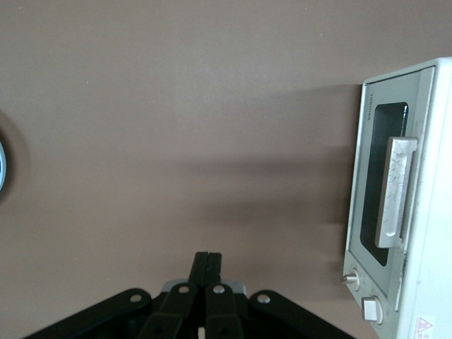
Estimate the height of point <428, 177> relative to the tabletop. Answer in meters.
0.208

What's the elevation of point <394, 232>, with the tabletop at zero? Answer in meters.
0.192

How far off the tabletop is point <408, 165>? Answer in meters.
0.193

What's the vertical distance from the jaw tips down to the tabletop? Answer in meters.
0.357

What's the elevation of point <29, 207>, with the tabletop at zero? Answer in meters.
0.000

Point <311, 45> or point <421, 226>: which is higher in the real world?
point <421, 226>

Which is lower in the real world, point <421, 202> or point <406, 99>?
point <406, 99>

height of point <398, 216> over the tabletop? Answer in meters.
0.192

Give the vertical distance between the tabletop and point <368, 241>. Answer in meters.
0.101

